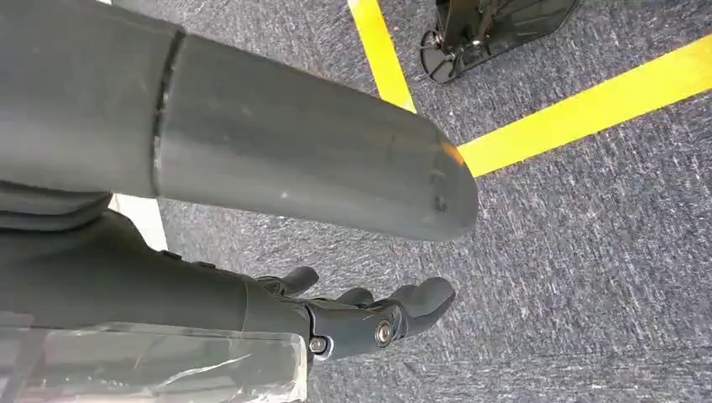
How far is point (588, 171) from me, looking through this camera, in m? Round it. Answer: Point (588, 171) sits about 0.52 meters away.
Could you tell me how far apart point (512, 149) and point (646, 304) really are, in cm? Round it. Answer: It's about 28 centimeters.
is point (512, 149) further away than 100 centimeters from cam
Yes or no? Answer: No.
